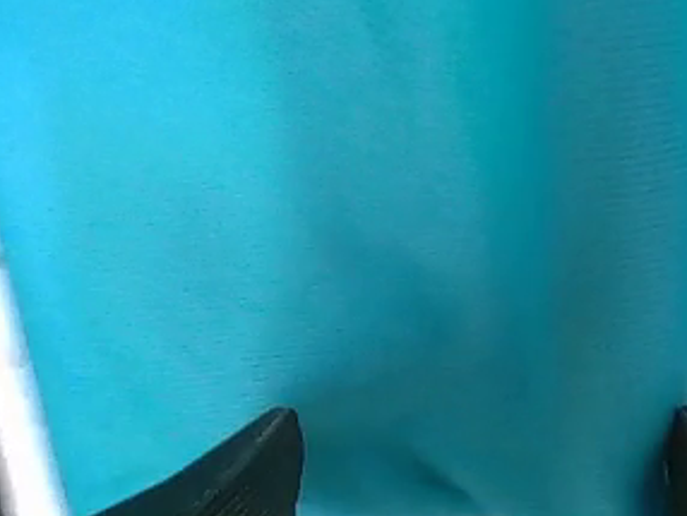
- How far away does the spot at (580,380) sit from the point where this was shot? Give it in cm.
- Its depth is about 13.9 cm.
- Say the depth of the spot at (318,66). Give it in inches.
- Maybe 5.9 in.
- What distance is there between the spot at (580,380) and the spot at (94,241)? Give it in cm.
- Around 9.5 cm, point to point.
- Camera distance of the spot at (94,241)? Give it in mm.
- That's 183 mm.
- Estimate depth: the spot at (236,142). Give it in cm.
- The spot at (236,142) sits about 16.2 cm away.
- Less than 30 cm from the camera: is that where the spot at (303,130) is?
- yes
